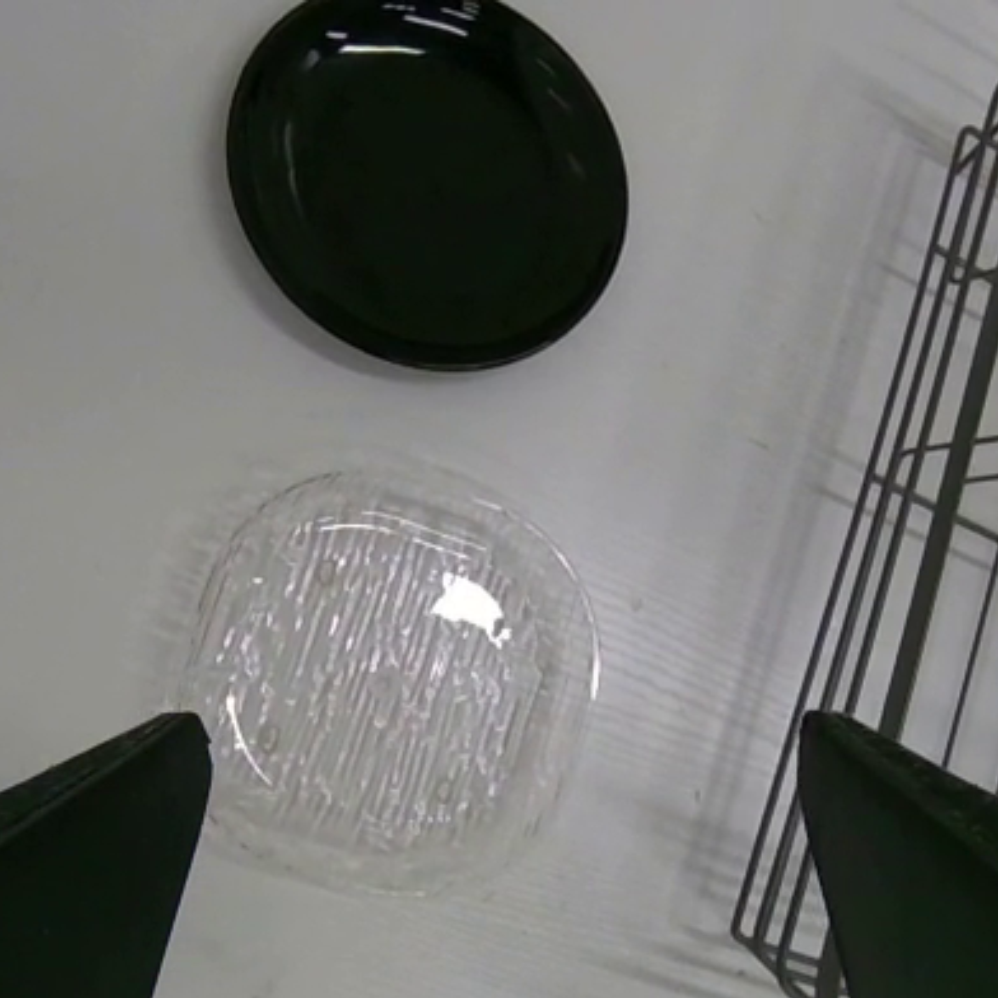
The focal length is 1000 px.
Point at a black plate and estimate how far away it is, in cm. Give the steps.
Position in the image: (428, 176)
Opposite edges: (232, 184), (625, 184)
Span in the image = 625 - 232 = 393 px
Real span ≈ 14.7 cm
Distance = focal length × real span / span in the image = 1000 × 14.7 / 393 = 37.4 cm
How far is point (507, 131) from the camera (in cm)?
37.9
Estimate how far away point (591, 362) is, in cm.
39.5
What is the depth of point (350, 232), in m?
0.360
